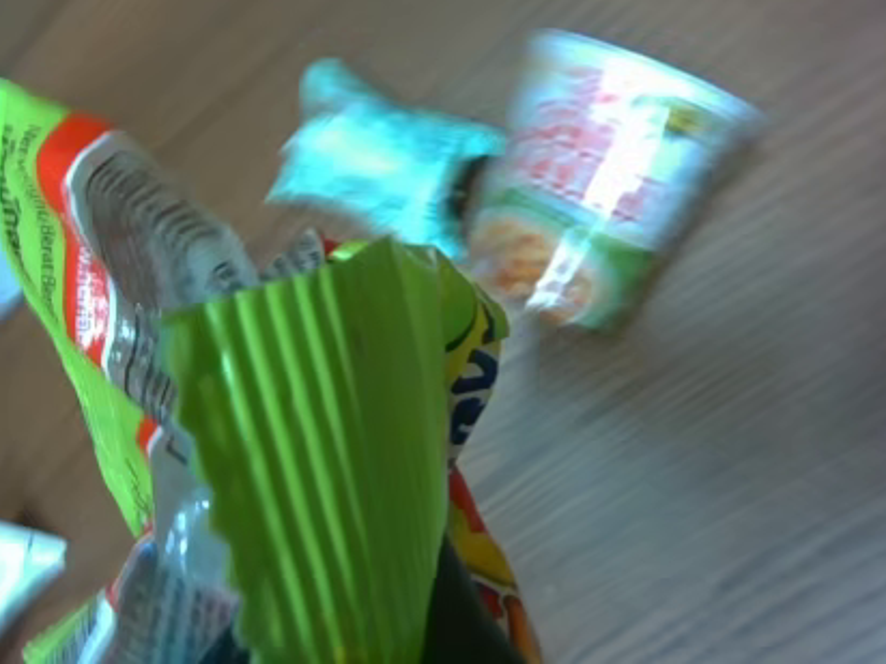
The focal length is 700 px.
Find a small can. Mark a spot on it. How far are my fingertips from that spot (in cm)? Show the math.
Where the fingertips would meet: pixel (360, 530), depth ~ 9.5 cm
Small can: pixel (629, 130), depth ~ 26.8 cm
Ahead = object depth - fingertip depth = 26.8 - 9.5 = 17.3 cm
Right of the fingertips ~ 10.3 cm
Down from the fingertips ~ -9.0 cm
Distance = sqrt(ahead**2 + right**2 + down**2) = sqrt(17.3**2 + 10.3**2 + (-9.0)**2) = 22.1 cm
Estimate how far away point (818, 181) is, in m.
0.306
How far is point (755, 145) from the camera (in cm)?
31.7
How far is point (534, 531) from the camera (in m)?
0.355
